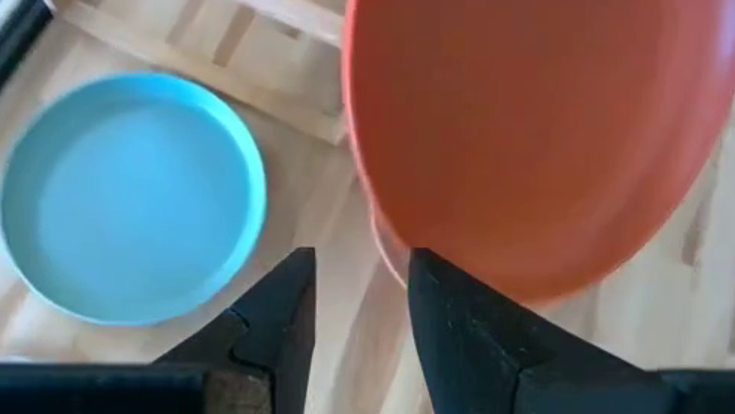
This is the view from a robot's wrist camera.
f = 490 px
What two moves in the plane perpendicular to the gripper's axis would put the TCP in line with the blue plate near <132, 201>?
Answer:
left 155 millimetres / down 80 millimetres
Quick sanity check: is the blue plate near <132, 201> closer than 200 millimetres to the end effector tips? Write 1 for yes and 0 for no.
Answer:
0
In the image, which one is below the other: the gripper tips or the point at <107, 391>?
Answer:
the point at <107, 391>
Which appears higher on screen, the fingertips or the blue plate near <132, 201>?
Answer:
the blue plate near <132, 201>
